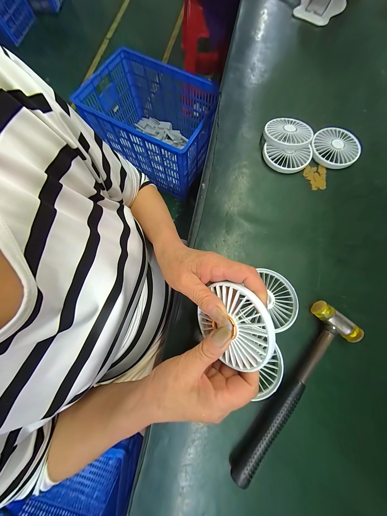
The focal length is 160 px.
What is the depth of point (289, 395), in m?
0.198
